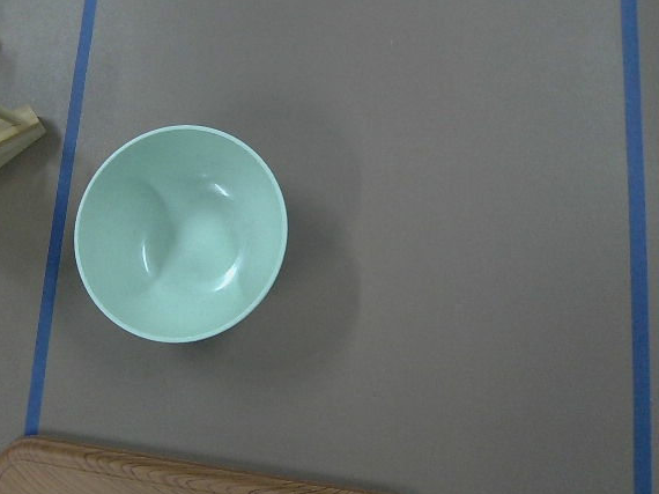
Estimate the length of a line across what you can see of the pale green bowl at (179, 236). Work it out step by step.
Actual size ≈ 13.3 cm
Opposite edges: (103, 311), (257, 156)
Size in the image = √((257 − 103)² + (311 − 156)²) = 218 px
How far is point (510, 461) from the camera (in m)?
0.336
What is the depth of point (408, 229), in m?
0.367
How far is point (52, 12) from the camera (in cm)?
43.3
